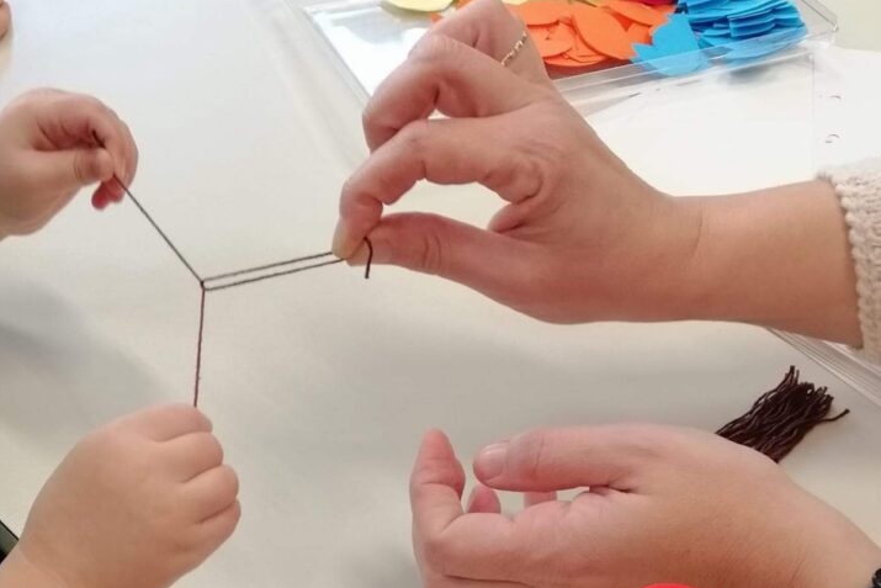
What distance separates the clear plastic tray at (x=389, y=32) from the camera in centimetres?

Its depth is about 115.3 cm.

